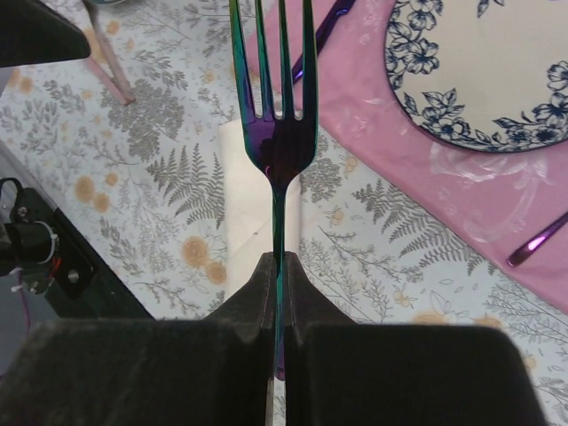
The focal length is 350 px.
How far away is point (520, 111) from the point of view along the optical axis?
31.6cm

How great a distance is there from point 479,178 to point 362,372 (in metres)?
0.35

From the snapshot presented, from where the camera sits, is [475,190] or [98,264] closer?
[475,190]

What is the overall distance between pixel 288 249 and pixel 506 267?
0.22 m

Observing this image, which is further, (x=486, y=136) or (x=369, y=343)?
(x=486, y=136)

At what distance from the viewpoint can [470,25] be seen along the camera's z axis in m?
0.33

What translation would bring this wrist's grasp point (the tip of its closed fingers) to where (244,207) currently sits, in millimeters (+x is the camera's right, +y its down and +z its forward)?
(-43, -30, 239)

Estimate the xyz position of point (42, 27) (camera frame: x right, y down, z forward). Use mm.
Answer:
(-125, -98, 179)

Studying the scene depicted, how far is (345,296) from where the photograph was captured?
38.2cm

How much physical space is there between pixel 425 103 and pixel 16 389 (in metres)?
0.37

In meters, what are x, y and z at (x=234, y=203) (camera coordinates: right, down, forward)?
(-0.056, -0.015, 0.392)

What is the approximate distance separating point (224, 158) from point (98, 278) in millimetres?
285

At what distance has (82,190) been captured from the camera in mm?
521

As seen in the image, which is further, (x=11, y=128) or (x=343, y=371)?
(x=11, y=128)

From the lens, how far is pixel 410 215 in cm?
35.9

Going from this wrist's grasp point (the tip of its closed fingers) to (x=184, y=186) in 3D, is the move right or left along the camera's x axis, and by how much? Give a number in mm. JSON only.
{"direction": "left", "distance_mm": 130}

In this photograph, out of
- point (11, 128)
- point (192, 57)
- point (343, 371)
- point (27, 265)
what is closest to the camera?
point (343, 371)

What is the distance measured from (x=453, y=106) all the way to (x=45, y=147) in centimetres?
58.7

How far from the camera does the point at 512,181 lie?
31.8 cm

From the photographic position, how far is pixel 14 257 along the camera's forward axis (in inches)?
18.40

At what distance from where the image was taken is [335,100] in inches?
14.84

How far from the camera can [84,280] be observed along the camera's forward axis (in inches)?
20.32

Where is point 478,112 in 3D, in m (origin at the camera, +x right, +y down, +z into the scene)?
(0.185, -0.099, 0.328)

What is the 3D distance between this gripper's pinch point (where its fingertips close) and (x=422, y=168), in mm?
249

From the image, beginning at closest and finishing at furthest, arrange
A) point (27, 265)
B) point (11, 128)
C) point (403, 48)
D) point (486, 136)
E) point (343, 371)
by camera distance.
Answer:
point (343, 371), point (486, 136), point (403, 48), point (27, 265), point (11, 128)

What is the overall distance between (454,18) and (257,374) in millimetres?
397

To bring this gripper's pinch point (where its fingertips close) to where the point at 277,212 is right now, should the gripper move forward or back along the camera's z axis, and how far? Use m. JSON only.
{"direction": "back", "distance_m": 0.023}
